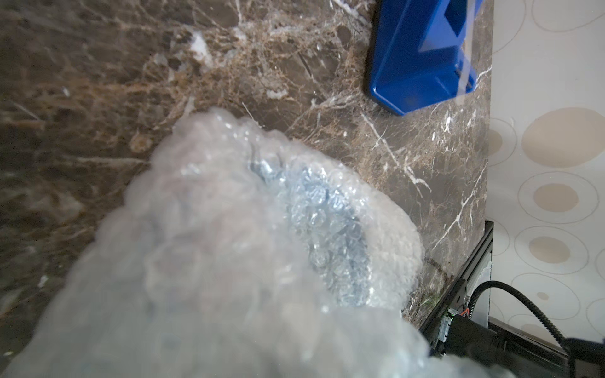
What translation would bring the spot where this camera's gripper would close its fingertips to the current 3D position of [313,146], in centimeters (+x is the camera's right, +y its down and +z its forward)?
(1.0, -8.0, 6.2)

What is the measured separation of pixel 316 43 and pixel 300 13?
20 mm

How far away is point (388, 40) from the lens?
0.558 feet

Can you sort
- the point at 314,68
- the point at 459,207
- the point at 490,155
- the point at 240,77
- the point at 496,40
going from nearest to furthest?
the point at 240,77 < the point at 314,68 < the point at 459,207 < the point at 496,40 < the point at 490,155

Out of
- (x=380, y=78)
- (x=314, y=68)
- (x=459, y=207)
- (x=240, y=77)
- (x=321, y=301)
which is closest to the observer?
(x=321, y=301)

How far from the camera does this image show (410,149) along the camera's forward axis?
0.245 metres

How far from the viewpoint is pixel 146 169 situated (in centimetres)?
9.9

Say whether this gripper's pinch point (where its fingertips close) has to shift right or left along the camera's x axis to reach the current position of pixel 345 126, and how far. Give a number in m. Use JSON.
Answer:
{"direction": "right", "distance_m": 0.038}

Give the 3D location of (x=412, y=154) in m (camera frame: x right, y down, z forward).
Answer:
(0.133, -0.038, 0.249)

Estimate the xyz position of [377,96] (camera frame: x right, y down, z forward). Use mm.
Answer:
(67, -75, 184)

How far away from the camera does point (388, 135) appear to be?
21.5 centimetres

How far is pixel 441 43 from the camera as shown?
160 millimetres

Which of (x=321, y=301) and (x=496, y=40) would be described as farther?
(x=496, y=40)

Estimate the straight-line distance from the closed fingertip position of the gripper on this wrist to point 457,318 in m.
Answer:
0.376

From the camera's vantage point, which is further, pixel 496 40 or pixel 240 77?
pixel 496 40

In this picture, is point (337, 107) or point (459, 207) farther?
point (459, 207)

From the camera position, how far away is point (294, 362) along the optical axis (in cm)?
6.9

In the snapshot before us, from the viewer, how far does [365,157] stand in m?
0.196

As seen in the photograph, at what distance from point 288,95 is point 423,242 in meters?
0.264

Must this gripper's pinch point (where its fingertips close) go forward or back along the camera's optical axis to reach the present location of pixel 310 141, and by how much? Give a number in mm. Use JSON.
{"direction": "forward", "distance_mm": 60}

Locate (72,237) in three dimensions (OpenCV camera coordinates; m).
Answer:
(-0.094, 0.019, 0.087)

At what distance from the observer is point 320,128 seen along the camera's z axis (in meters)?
0.160

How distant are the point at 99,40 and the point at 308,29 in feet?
0.380

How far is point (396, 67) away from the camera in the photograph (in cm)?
16.4

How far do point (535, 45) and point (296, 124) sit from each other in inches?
21.53

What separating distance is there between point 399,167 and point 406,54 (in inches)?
4.26
